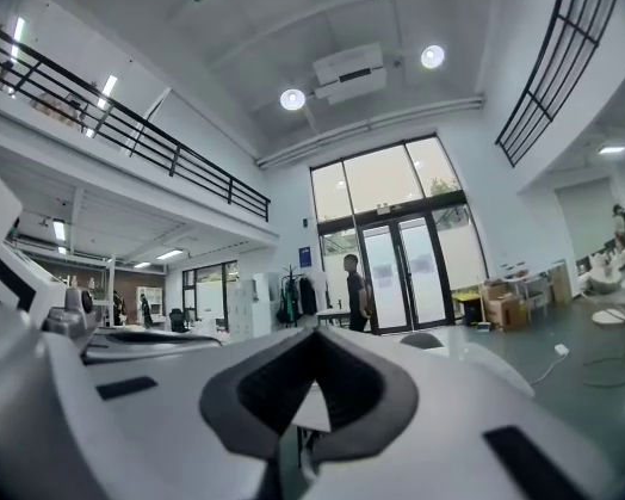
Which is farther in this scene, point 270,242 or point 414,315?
point 270,242

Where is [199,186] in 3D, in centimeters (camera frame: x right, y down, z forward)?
(-200.6, -108.9, 278.0)

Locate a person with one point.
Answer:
(354, 286)

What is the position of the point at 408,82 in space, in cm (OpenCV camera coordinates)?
(231.7, -402.6, 297.7)

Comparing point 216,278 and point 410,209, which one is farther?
point 216,278

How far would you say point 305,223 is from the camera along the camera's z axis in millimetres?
4183

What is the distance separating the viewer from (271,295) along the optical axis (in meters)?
3.907

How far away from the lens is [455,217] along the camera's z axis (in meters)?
3.170

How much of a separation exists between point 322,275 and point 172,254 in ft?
11.400

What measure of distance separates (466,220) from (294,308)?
410.2 cm

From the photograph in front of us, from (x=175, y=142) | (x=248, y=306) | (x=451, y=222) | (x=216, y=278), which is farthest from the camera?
(x=216, y=278)

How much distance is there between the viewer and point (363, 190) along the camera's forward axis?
13.283ft

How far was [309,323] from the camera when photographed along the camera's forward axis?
3.619 meters

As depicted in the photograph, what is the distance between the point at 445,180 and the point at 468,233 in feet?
4.184

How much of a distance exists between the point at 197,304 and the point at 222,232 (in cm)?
411.3

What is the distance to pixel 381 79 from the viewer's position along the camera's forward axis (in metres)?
2.651

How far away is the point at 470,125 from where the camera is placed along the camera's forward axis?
2.813 meters

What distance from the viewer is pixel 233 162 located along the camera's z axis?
3.661 metres
